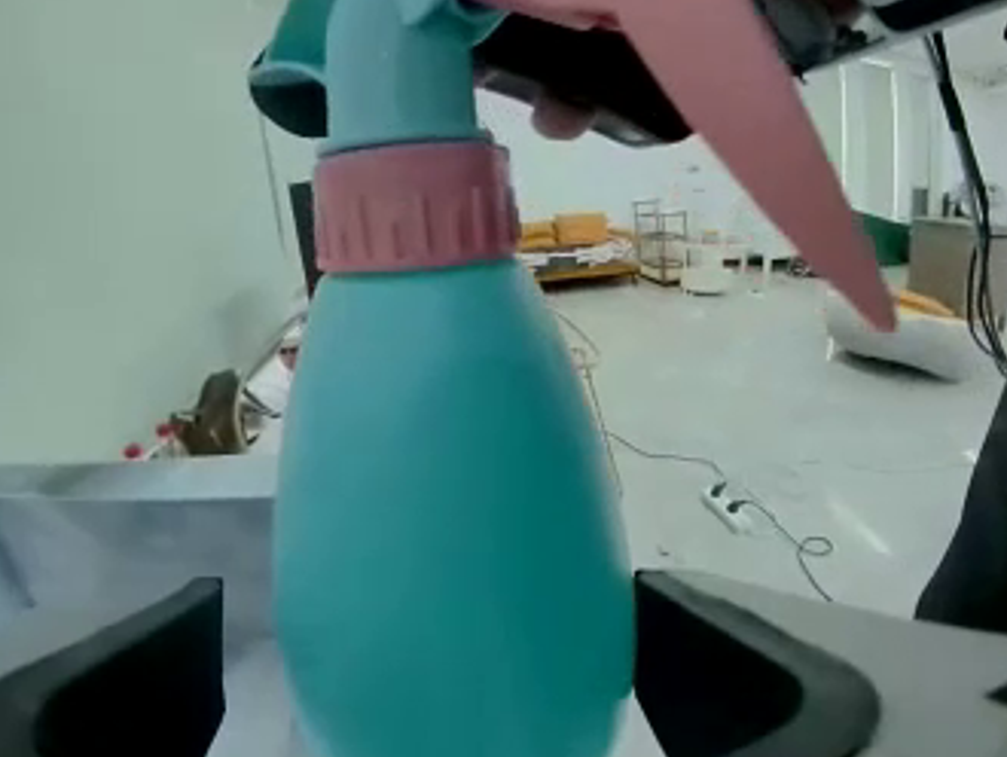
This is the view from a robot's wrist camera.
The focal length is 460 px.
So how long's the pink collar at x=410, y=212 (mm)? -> 26 millimetres
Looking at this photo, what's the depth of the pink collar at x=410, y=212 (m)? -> 0.055 metres
